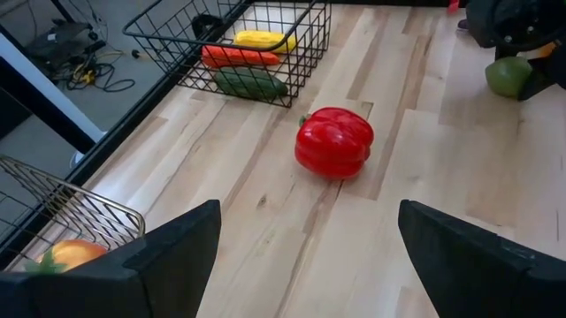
Operator: Left or right of the claw is the red pepper?
[A] right
[B] left
Robot: [A] right
